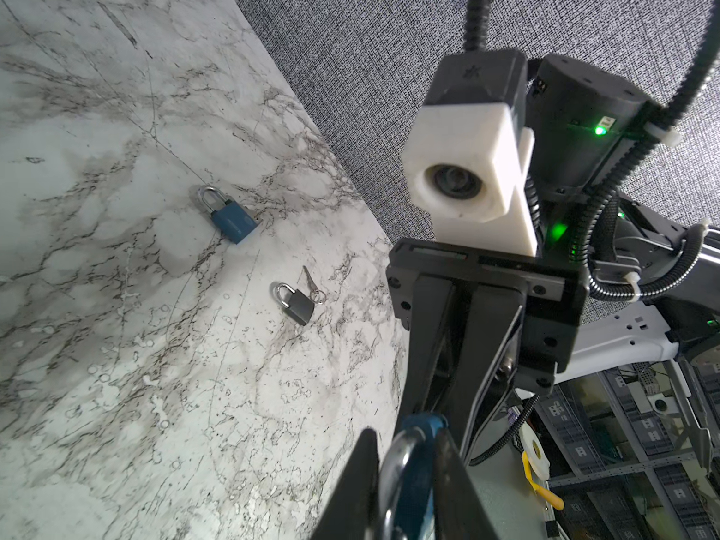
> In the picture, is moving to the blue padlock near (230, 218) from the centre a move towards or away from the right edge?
away from
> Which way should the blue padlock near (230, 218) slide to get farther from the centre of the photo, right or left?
left
